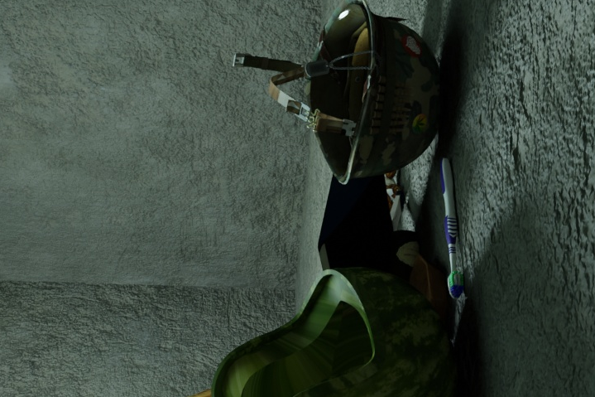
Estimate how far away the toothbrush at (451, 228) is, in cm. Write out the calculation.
Edges: (445, 158), (457, 299)
Physical size parallel to the image plane: about 16.3 cm
Size in the image = sqrt((457 - 445)^2 + (299 - 158)^2) = 142 px
Focal length: about 760 px
Distance from the camera = focal length * physical size / size in the image = 760 * 16.3 / 142 = 87.2 cm
